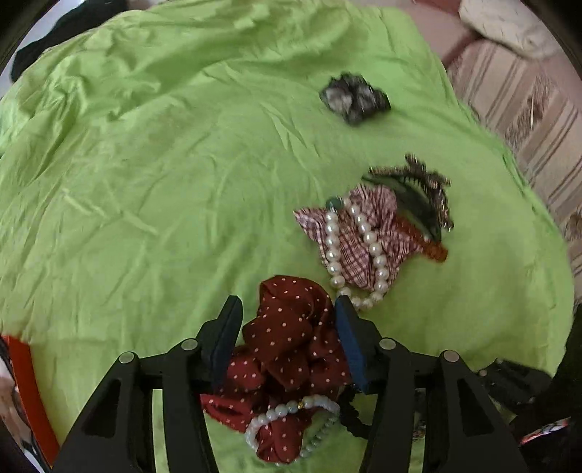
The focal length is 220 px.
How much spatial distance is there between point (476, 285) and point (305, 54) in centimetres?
38.2

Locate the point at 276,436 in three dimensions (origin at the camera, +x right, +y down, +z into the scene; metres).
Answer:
(-0.006, 0.092, 0.077)

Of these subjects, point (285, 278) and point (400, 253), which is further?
point (400, 253)

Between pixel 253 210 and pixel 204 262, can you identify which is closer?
pixel 204 262

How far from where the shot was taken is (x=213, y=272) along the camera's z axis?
0.137 m

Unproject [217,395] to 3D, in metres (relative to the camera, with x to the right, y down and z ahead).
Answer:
(-0.035, 0.075, 0.088)

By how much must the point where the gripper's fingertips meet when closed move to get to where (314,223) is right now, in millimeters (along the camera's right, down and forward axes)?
(17, -48, 17)

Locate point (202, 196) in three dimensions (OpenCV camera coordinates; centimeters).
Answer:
(-6.8, -3.7, 16.3)

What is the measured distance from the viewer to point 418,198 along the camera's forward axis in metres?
0.177

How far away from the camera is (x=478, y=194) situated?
0.228 m

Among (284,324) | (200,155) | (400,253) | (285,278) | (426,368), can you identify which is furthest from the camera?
(200,155)

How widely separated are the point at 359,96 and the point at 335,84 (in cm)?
4.4

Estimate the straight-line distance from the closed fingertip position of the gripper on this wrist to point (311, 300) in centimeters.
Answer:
2.3

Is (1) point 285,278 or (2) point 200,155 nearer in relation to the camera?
(1) point 285,278

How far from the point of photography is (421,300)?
15.0 centimetres

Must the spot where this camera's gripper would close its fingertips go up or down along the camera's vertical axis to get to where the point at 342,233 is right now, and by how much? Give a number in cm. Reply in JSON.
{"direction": "up", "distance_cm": 4.1}

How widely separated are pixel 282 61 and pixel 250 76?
56 mm

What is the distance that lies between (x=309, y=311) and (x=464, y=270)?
17.3 centimetres

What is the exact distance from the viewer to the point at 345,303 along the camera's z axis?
0.349 feet

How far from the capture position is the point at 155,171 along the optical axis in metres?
0.171

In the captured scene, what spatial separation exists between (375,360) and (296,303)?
50mm

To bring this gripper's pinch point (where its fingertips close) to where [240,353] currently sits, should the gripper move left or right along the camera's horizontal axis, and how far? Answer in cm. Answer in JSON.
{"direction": "left", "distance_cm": 2.4}

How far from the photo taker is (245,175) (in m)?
0.180

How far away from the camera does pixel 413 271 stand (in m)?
0.161

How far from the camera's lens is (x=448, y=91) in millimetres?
346

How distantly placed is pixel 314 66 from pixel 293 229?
299 millimetres

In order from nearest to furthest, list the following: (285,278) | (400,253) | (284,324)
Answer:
(284,324) → (285,278) → (400,253)
